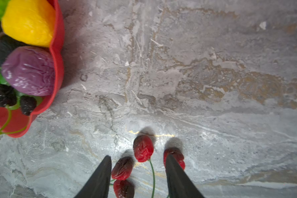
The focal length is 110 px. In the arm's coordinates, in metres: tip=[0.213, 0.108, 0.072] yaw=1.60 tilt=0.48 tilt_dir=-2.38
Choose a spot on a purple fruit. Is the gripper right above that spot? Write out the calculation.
Purple fruit: pixel (29, 71)
Going straight down, the gripper lands at: (151, 131)
Offset right in the image ≈ -0.127 m
Offset up in the image ≈ 0.076 m
Image right, in the arm's axes = (cos(yaw), sin(yaw)) = (cos(1.60), sin(1.60)) = (-0.029, 1.000)
Image up, in the arm's axes = (-sin(yaw), cos(yaw)) = (-1.000, -0.029)
Move = offset right · image right + offset up · image up = -0.127 · (-0.029, 1.000) + 0.076 · (-1.000, -0.029) = (-0.072, -0.129) m
New position = tip + move = (0.213, 0.108) + (-0.072, -0.129) = (0.141, -0.021) m
Distance to move = √((-0.072)² + (-0.129)²) = 0.148 m
Lined up (within 0.02 m)? 0.148 ≥ 0.02, so no
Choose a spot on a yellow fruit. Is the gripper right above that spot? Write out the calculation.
Yellow fruit: pixel (27, 22)
Going straight down, the gripper lands at: (151, 131)
Offset right in the image ≈ -0.120 m
Offset up in the image ≈ 0.122 m
Image right, in the arm's axes = (cos(yaw), sin(yaw)) = (cos(1.60), sin(1.60)) = (-0.029, 1.000)
Image up, in the arm's axes = (-sin(yaw), cos(yaw)) = (-1.000, -0.029)
Move = offset right · image right + offset up · image up = -0.120 · (-0.029, 1.000) + 0.122 · (-1.000, -0.029) = (-0.119, -0.124) m
New position = tip + move = (0.213, 0.108) + (-0.119, -0.124) = (0.094, -0.016) m
Distance to move = √((-0.119)² + (-0.124)²) = 0.172 m
Lined up (within 0.02 m)? 0.172 ≥ 0.02, so no
